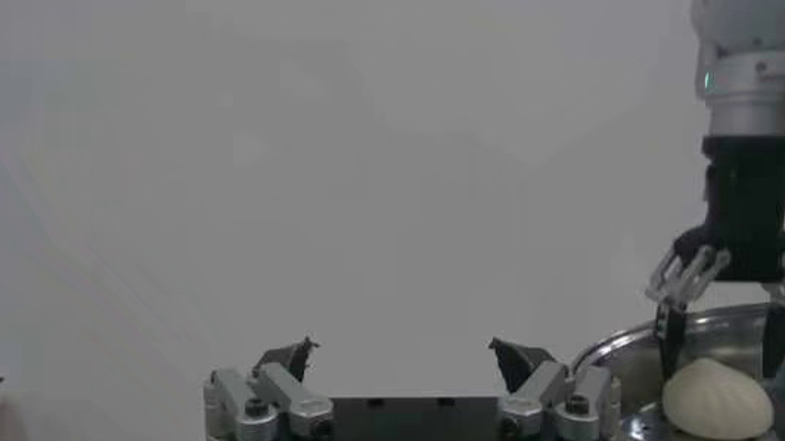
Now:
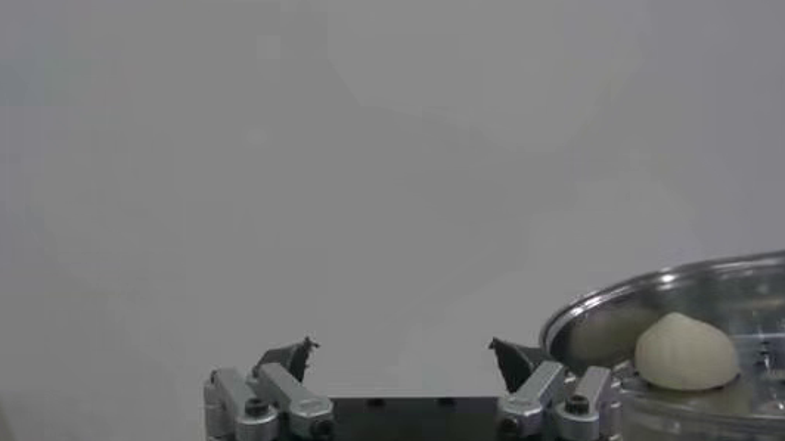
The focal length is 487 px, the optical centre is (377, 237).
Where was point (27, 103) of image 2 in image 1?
[65, 118]
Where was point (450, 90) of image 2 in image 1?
[479, 120]
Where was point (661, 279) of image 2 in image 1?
[694, 321]
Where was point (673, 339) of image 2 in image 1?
[704, 385]
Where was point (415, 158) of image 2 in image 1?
[441, 185]
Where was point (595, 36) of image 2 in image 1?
[627, 71]
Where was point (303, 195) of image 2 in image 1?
[328, 217]
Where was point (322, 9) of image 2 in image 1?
[356, 36]
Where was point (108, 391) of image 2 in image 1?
[126, 403]
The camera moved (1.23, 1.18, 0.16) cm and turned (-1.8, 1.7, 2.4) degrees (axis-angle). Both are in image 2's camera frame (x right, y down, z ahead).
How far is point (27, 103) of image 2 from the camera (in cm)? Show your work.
Same point in image 1: (65, 118)
Lens distortion: small
Without the rotation = (65, 118) rotated by (1.8, -1.7, -2.4) degrees = (36, 113)
Shift in y = 113 - 103 = 10 px
Pixels from centre = 113 - 237 = -124 px
Depth = (focal length × move down - pixels from centre × move ahead) / shift = (487 × 1.18 - (-124) × 0.16) / 10 = (574.66 - (-19.84)) / 10 = 594.5 / 10 = 59.5 cm
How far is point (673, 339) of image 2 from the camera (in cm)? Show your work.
Same point in image 1: (704, 385)
Lens distortion: small
Without the rotation = (704, 385) rotated by (1.8, -1.7, -2.4) degrees = (686, 353)
Shift in y = 353 - 339 = 14 px
Pixels from centre = 353 - 237 = 116 px
Depth = (focal length × move down - pixels from centre × move ahead) / shift = (487 × 1.18 - 116 × 0.16) / 14 = (574.66 - 18.56) / 14 = 556.1 / 14 = 39.7 cm
